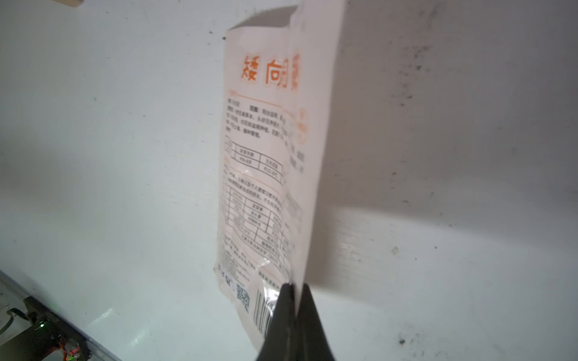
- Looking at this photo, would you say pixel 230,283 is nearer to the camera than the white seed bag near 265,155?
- no
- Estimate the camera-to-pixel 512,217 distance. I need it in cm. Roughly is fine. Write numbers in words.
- nine centimetres
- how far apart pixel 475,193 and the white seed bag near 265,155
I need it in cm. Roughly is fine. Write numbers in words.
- eleven centimetres
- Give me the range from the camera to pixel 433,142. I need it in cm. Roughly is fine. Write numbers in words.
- nine centimetres
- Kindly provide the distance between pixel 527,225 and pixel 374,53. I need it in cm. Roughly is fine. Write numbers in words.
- ten centimetres
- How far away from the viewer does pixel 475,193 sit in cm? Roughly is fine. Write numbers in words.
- nine centimetres
